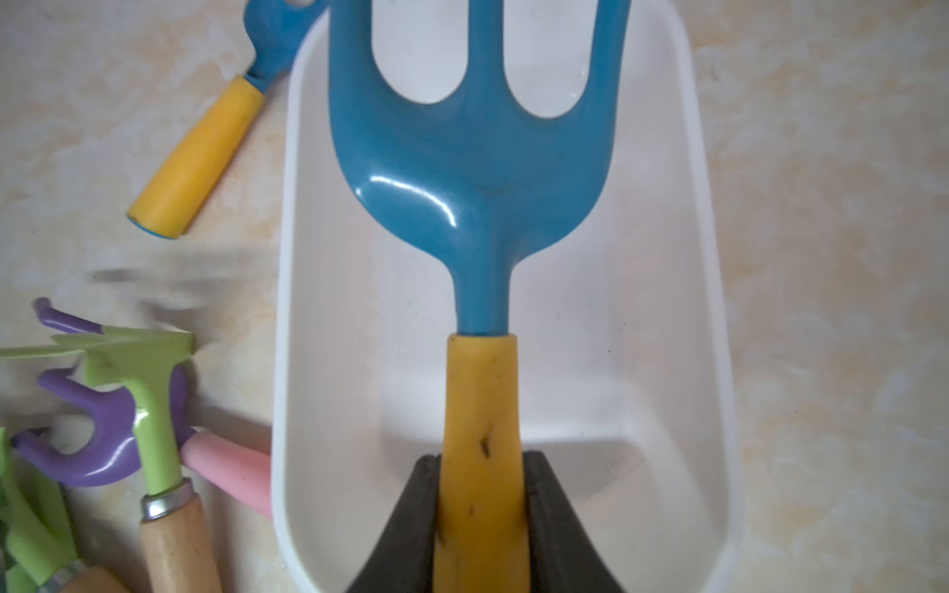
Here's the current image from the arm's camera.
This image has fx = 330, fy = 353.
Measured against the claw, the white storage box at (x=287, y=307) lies left.
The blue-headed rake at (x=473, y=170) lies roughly 0.082 meters from the fingertips.
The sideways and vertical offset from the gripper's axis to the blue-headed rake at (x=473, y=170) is 0.002 meters left and 0.075 meters up.
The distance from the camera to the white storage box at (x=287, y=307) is 0.131 meters.
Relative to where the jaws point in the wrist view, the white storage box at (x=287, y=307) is 0.024 meters up.
